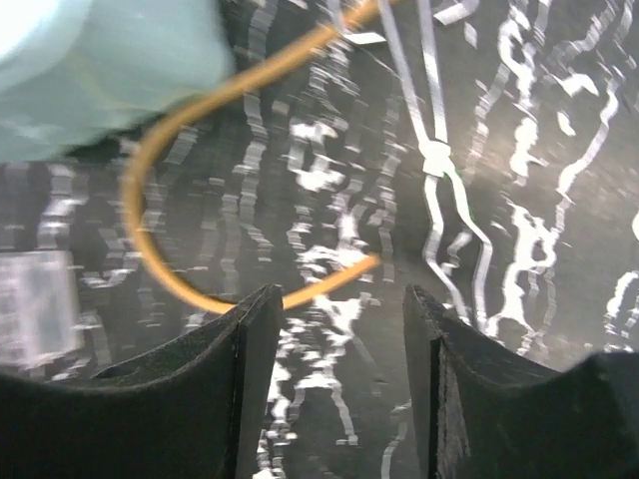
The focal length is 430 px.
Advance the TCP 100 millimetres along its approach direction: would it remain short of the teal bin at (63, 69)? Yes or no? no
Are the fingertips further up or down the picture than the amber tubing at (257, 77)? down
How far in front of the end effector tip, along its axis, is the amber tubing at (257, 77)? around 164 millimetres
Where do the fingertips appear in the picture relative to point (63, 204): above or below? below
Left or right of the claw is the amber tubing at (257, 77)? left
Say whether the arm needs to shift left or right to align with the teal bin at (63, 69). left
